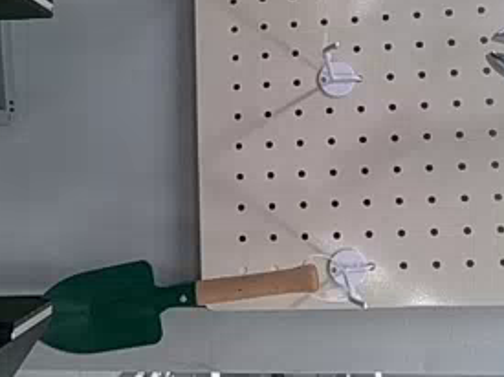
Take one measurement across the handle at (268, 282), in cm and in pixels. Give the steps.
True span ≈ 8.7 cm
Opposite edges: (197, 291), (317, 277)
Span in the image = √((317 - 197)² + (291 - 277)²) = 121 px
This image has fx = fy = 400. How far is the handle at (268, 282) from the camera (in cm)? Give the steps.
Distance = focal length × true span / span in the image = 400 × 8.7 / 121 = 28.8 cm
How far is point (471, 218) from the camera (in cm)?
35.1
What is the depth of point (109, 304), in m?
0.397
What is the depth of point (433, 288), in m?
0.350
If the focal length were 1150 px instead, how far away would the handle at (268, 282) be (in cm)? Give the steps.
Distance = focal length × true span / span in the image = 1150 × 8.7 / 121 = 82.7 cm
